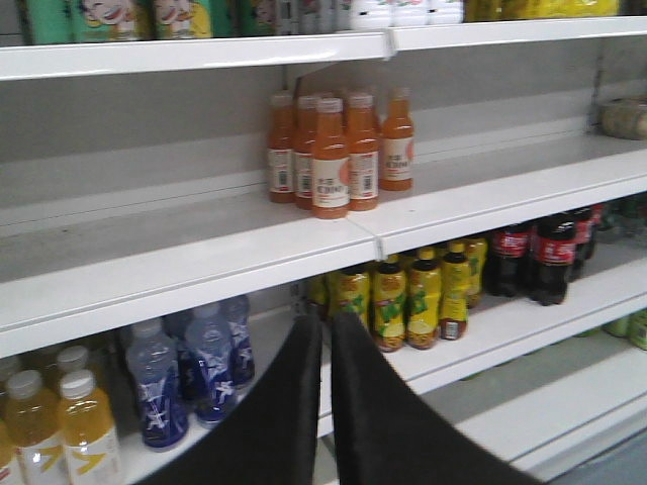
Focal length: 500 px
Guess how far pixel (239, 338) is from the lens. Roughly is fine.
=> About 85 cm.
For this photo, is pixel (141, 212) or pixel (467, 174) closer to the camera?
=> Pixel (141, 212).
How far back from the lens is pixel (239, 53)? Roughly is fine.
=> About 57 cm.
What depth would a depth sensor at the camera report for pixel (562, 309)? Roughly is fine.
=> About 112 cm.
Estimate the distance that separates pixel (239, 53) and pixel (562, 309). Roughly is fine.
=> About 91 cm.
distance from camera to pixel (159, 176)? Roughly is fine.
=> About 92 cm.
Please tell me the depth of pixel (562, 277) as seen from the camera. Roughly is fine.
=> About 110 cm.
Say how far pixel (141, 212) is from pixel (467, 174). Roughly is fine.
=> About 66 cm.
